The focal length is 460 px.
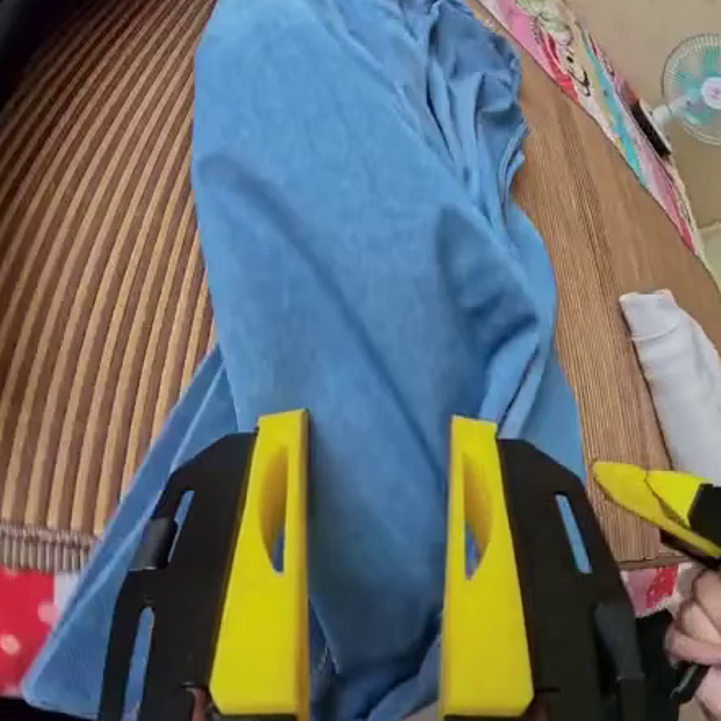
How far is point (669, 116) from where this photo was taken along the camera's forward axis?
142.6cm

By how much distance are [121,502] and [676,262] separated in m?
1.28

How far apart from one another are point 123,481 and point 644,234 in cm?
105.3

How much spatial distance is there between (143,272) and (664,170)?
5.946 ft

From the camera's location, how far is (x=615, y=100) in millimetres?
1256

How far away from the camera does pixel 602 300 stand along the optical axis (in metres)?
0.60

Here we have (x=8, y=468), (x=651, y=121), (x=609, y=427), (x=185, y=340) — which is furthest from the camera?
(x=651, y=121)

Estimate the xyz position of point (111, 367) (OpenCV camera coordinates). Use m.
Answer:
(-0.116, 0.000, 0.200)

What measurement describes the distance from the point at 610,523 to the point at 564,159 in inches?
22.57

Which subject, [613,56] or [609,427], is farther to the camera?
[613,56]

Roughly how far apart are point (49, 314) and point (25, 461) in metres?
0.07

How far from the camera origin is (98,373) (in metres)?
0.20

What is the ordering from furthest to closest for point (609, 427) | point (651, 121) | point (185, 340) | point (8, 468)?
point (651, 121) → point (609, 427) → point (185, 340) → point (8, 468)

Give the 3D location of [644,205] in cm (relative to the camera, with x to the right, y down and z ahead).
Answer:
(68.5, -40.4, 98.4)

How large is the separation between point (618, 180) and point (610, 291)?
434 mm

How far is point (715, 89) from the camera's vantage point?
120.2 cm

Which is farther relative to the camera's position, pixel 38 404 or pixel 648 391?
pixel 648 391

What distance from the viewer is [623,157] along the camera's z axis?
1001mm

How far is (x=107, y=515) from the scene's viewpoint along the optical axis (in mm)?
177

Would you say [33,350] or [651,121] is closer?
[33,350]

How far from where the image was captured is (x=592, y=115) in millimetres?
940

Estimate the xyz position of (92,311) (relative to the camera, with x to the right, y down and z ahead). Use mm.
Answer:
(-128, -27, 203)

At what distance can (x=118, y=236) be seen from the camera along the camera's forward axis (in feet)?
0.72
